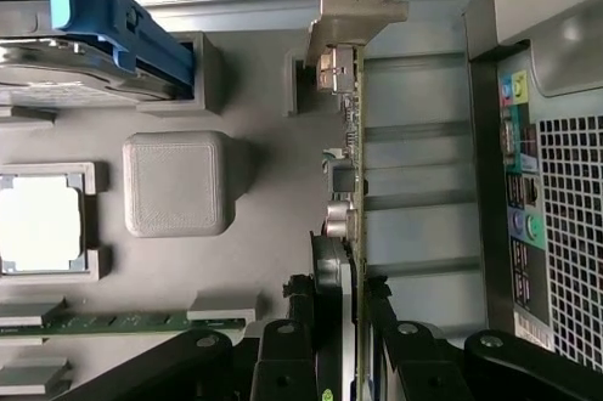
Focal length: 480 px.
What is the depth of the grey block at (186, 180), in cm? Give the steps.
True size ≈ 2.8 cm
Endpoints: (186, 133), (186, 236)
Size in pixels = 236 - 133 = 103 px
Distance from the camera = focal length * true size / size in pixels = 480 * 2.8 / 103 = 13.0 cm
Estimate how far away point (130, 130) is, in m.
0.269
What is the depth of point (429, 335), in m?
0.106
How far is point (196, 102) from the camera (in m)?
0.230
